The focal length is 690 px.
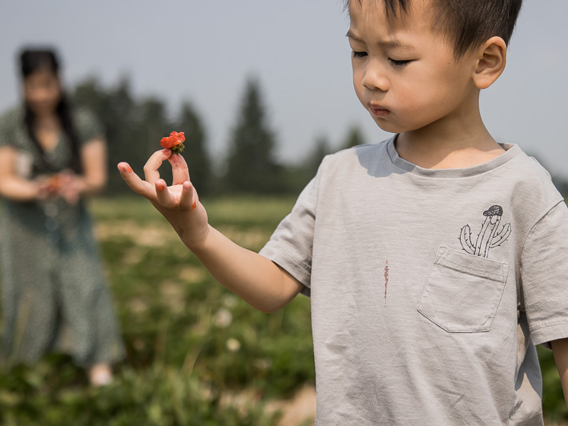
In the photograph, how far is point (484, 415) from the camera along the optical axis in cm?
122

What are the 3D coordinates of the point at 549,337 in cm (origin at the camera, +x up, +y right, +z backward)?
(-23, 49, -124)

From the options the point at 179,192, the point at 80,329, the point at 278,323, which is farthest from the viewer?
the point at 278,323

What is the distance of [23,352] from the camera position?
4.31m

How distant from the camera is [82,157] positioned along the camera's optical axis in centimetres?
437

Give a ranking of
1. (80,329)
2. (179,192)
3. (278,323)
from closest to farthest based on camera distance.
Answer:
1. (179,192)
2. (80,329)
3. (278,323)

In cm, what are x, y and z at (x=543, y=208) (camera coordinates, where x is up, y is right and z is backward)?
(1, 49, -126)

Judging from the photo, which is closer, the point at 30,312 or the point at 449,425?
the point at 449,425

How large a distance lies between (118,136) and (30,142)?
43434mm

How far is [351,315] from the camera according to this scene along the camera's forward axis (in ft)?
4.38

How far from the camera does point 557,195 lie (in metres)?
1.29

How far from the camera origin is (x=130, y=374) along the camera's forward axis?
12.0 feet

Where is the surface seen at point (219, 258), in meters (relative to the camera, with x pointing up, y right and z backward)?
(-0.09, -0.12, -1.34)

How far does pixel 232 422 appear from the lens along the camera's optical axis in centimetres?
303

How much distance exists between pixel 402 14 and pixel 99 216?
22000 mm

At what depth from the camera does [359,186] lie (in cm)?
141

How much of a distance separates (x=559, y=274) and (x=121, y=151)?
46.2 metres

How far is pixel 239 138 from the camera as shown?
45.4 m

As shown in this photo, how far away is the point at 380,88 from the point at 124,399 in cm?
252

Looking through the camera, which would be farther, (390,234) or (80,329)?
(80,329)

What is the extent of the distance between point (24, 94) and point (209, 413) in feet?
7.54

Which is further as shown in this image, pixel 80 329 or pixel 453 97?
pixel 80 329

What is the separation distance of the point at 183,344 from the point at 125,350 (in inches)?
20.7
